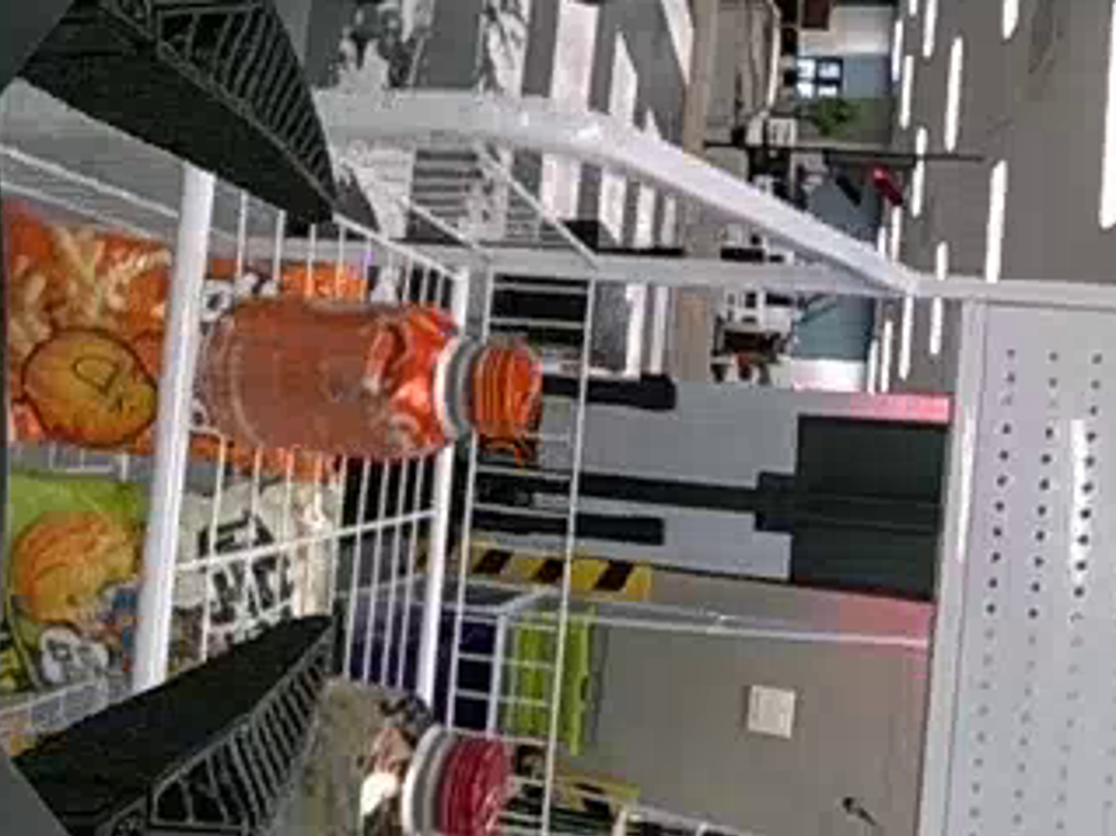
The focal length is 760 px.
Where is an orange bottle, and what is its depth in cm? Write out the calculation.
Position in the image: (358, 379)
Edges: (200, 368), (539, 391)
Apparent size = sqrt((539 - 200)^2 + (391 - 368)^2) = 340 px
True size ≈ 13.5 cm
Depth = focal length * true size / apparent size = 760 * 13.5 / 340 = 30.2 cm
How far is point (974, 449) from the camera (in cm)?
47.8
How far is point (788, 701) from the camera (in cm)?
208.9
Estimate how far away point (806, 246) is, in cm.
39.3
